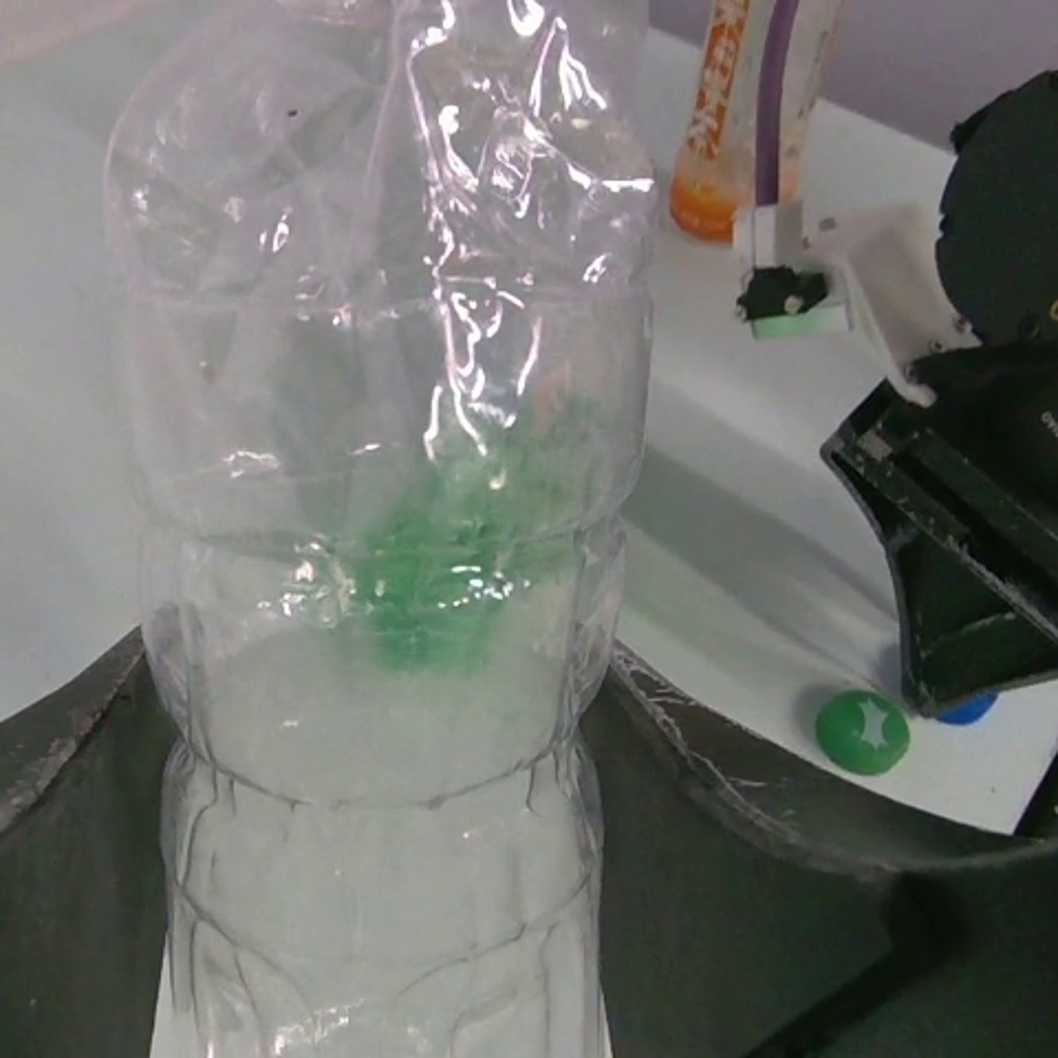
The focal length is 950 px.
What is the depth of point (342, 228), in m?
0.09
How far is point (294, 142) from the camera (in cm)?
9.2
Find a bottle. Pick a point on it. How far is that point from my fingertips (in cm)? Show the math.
Where the fingertips would meet: pixel (385, 644), depth ≈ 14.9 cm
Bottle: pixel (735, 170), depth ≈ 48.8 cm
Forward = object depth - fingertip depth = 48.8 - 14.9 = 33.9 cm
Right of the fingertips ≈ 17.5 cm
Down from the fingertips ≈ -20.4 cm
Total distance = √(forward² + right² + down²) = √(33.9² + 17.5² + (-20.4)²) = 43.3 cm
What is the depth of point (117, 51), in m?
0.65
